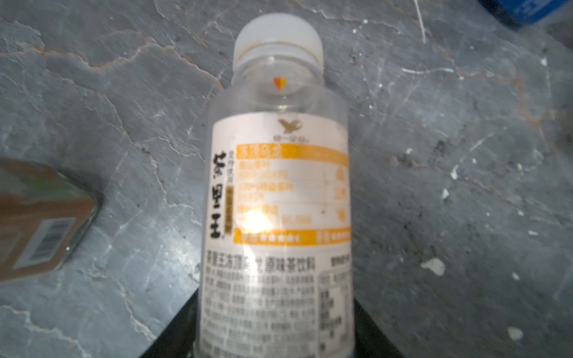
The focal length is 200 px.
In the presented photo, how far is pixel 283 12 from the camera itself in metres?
0.13

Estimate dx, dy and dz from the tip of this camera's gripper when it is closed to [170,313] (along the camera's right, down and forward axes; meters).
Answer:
(-0.053, 0.016, 0.012)

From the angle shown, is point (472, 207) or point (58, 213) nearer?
point (58, 213)

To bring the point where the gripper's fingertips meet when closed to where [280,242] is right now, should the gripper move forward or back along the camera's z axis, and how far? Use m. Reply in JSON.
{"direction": "back", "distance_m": 0.035}

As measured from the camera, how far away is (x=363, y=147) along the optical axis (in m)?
0.12

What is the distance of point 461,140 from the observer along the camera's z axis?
12.0 centimetres

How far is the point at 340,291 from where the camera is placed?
0.211 feet

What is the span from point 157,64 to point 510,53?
0.22 m

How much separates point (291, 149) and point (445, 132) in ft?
0.37

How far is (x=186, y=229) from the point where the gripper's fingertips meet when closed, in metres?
0.06

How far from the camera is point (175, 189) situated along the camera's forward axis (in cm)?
11.4

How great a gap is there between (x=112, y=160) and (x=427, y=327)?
194 mm

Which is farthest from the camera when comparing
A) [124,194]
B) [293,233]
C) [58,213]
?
[124,194]

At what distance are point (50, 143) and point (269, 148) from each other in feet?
0.45

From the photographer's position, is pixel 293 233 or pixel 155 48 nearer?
pixel 293 233

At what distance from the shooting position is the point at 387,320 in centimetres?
10.7

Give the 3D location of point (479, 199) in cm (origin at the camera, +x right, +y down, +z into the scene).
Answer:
(11.9, 1.1, 11.6)

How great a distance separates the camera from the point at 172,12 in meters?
0.13

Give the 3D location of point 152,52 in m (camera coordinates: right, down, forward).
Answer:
(-0.074, -0.073, 0.124)

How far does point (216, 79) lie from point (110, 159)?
75mm

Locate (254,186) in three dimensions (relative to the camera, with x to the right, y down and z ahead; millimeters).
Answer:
(-6, 2, 63)

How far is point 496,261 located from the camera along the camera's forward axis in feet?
0.37

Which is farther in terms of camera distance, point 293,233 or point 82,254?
point 82,254

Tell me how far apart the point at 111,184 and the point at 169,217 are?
3.8cm

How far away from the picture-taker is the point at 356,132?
119 millimetres

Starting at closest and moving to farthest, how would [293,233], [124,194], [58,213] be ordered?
1. [293,233]
2. [58,213]
3. [124,194]

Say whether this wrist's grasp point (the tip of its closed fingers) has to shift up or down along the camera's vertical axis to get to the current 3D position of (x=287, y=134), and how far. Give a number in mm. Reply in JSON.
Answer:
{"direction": "up", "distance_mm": 64}
